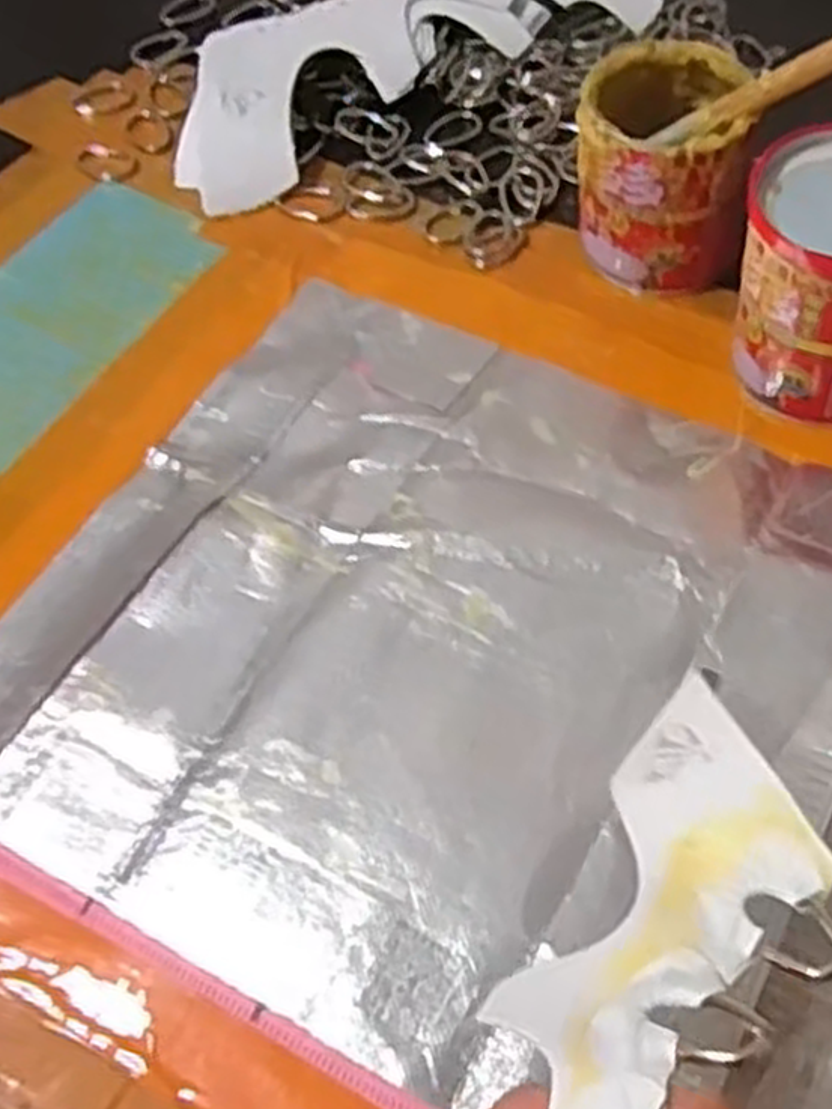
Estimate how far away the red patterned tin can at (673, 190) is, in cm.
42.4
